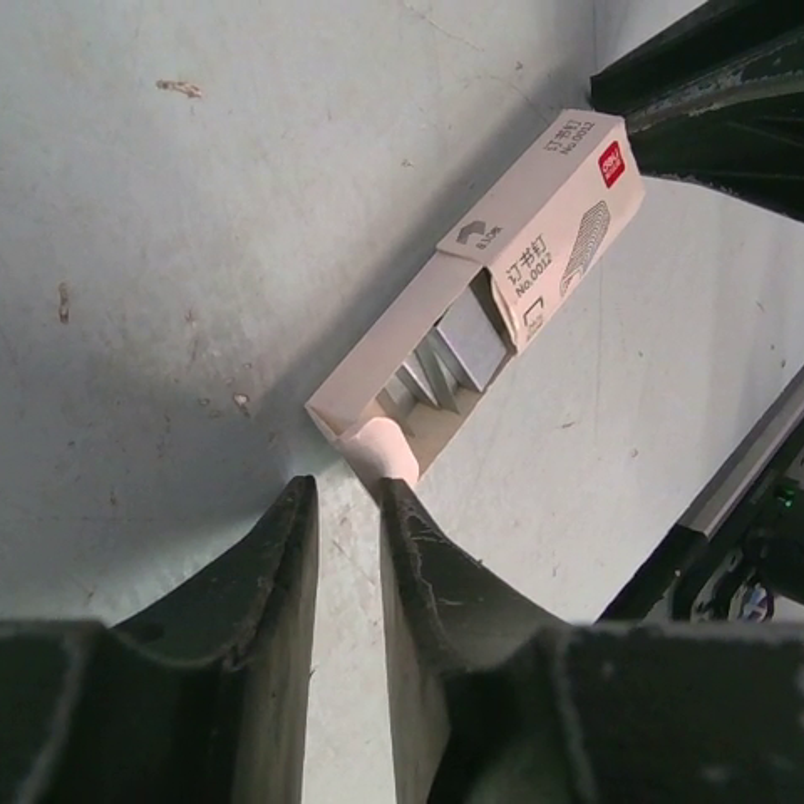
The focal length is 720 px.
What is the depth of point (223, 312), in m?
0.127
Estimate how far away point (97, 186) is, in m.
0.105
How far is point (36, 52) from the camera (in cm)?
9.4
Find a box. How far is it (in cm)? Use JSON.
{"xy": [515, 258], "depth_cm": 15.3}
